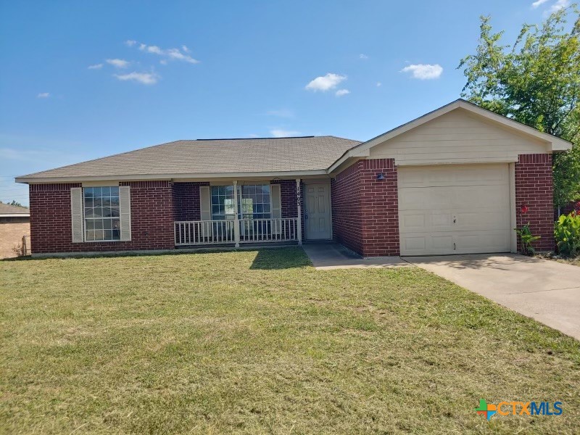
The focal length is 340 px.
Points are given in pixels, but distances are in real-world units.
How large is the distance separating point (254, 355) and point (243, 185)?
10535mm

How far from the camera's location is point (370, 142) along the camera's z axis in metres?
8.52

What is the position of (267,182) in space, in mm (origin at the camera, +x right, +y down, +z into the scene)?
(-895, -1377, 13477)

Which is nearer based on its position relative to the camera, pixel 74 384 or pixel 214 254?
pixel 74 384

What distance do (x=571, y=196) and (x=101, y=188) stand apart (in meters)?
15.2

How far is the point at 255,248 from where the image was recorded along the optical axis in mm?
12008

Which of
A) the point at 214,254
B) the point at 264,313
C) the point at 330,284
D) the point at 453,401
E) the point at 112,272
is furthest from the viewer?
the point at 214,254

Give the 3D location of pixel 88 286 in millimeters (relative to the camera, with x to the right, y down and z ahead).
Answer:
(-3978, 1364, 6777)

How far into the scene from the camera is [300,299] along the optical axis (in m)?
5.37

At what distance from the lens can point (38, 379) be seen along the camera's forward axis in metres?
3.09

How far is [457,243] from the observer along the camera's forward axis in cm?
895

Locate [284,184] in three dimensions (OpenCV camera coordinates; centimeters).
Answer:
(-21, -129, 1348)

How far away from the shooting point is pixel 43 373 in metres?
3.20

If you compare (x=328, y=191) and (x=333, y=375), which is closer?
(x=333, y=375)

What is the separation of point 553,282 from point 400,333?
3.82 metres

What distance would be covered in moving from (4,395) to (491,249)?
9760mm

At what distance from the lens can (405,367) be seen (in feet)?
10.3

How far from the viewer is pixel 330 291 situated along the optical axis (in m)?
5.78

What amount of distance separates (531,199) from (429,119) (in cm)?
338

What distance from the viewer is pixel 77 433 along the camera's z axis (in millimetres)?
2363

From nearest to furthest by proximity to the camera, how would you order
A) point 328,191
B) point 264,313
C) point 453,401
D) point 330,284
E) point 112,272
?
point 453,401 < point 264,313 < point 330,284 < point 112,272 < point 328,191

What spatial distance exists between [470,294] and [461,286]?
0.54m
